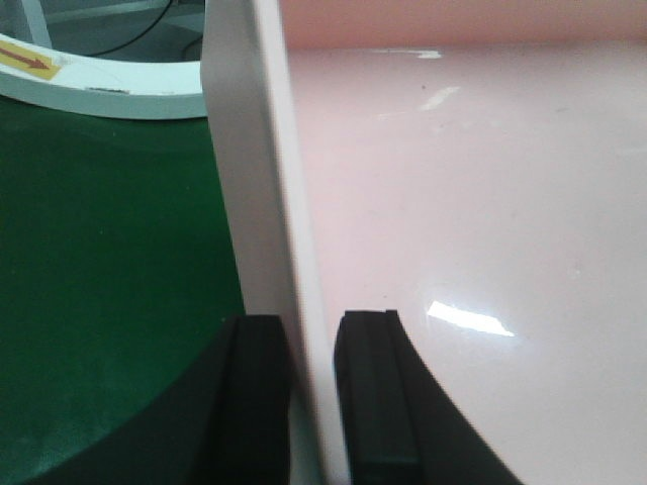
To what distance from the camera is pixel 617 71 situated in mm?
252

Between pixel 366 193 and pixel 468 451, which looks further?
pixel 366 193

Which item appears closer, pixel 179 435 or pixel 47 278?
pixel 179 435

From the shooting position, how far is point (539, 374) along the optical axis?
0.21 m

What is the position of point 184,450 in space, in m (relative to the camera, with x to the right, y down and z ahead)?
(-0.017, 0.031, 0.067)

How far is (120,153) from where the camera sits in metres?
0.43

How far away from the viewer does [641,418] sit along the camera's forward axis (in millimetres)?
201

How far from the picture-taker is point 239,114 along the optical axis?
13.5 cm

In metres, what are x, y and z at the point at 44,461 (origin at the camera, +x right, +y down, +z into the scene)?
(-0.163, 0.147, 0.304)

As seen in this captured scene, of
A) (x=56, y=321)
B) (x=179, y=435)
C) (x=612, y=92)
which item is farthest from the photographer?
(x=56, y=321)

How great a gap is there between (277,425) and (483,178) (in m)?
0.18

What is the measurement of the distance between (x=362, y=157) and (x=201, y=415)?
6.40 inches

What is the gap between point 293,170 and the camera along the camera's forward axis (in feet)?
0.35

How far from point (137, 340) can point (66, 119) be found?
21.5 cm

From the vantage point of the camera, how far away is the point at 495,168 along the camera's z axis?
0.23m

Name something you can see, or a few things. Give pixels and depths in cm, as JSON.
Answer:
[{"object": "flat dark green bench", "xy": [100, 254], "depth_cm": 38.2}, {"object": "shallow pale-pink plastic bin", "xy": [456, 182], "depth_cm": 22.5}, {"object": "yellow sticker", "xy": [25, 60], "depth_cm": 44.2}]

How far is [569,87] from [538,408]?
0.495 ft

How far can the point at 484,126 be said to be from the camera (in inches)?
9.11
